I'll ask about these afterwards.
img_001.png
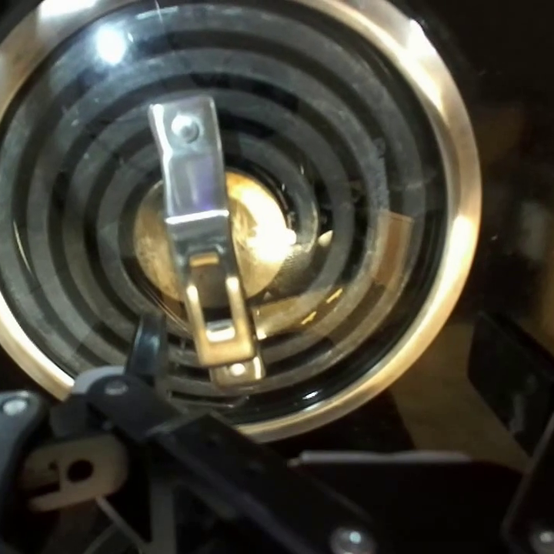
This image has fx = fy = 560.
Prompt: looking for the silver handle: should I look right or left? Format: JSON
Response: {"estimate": "left"}

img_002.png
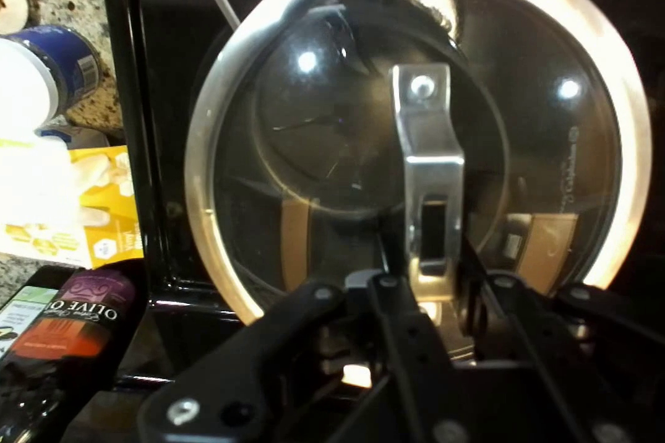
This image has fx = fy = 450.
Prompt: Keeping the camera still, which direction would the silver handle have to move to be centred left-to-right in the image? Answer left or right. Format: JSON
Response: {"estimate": "left"}

